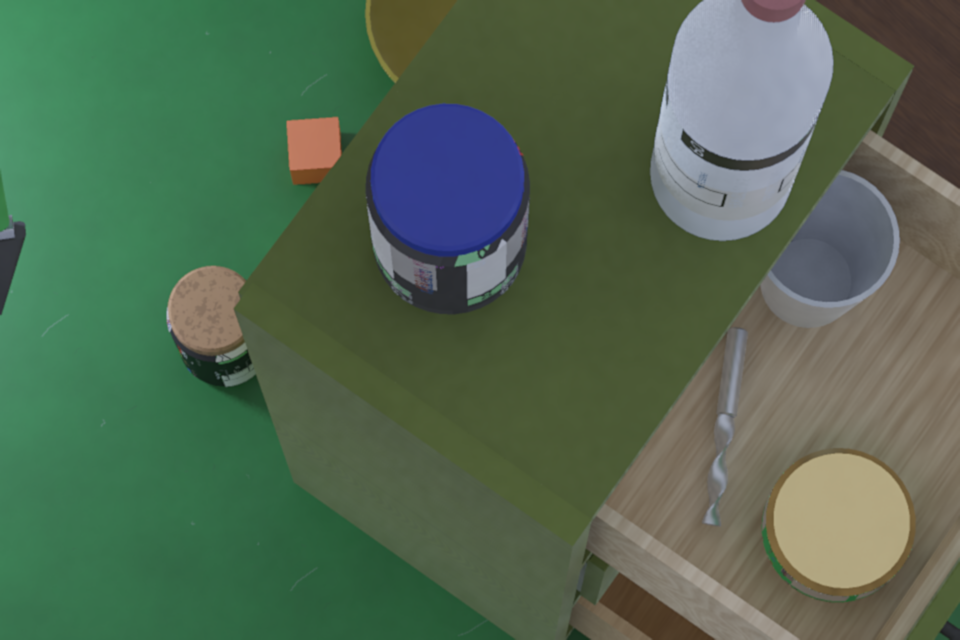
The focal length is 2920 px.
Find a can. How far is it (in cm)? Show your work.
Pixel: (838, 525)
Endpoints: (783, 579), (892, 470)
Size in the image = sqrt((892 - 783)**2 + (579 - 470)**2) = 154 px
Actual size ~ 8.7 cm
Distance from the camera = focal length * actual size / size in the image = 2920 * 8.7 / 154 = 165.0 cm
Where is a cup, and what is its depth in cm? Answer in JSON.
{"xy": [834, 255], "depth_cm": 171.6}
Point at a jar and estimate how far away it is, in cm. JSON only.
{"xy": [210, 326], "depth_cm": 196.3}
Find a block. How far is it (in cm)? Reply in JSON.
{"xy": [313, 148], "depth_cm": 206.4}
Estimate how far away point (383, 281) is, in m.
1.549
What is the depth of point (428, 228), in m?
1.425
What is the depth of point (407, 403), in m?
1.533
